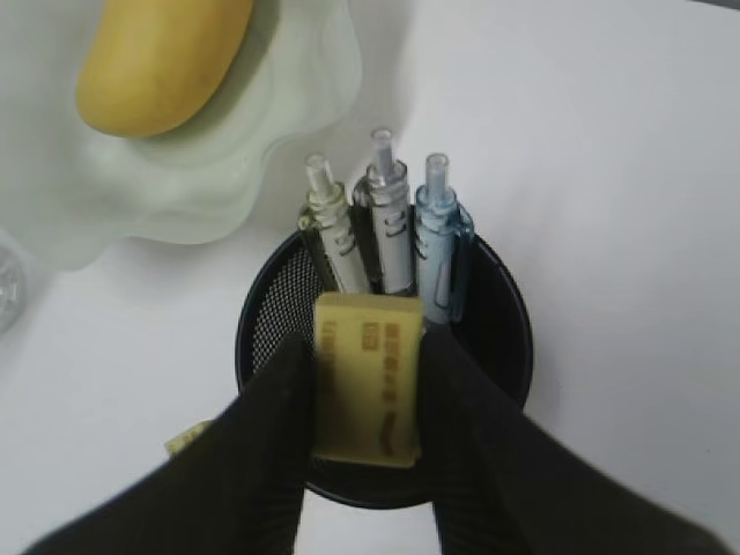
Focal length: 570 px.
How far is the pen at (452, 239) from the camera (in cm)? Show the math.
Actual span ≈ 1.4 cm
Edges: (415, 239), (473, 239)
Span in the image = 473 − 415 = 58 px
Depth = focal length × actual span ÷ span in the image = 570 × 1.4 ÷ 58 = 13.8 cm
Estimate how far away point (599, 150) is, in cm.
25.1
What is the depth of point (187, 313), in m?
0.266
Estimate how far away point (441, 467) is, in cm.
9.7
